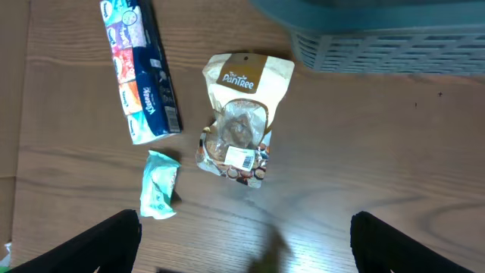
Q1. If the gripper sweeps from the far left of the camera view to the far right, does it pass the small teal packet at pixel (162, 166) after or before passing its current position?
A1. before

Q2. To move the view from the beige PanTree pouch over to the small teal packet at pixel (162, 166), should the camera pan right or left?
A2. left

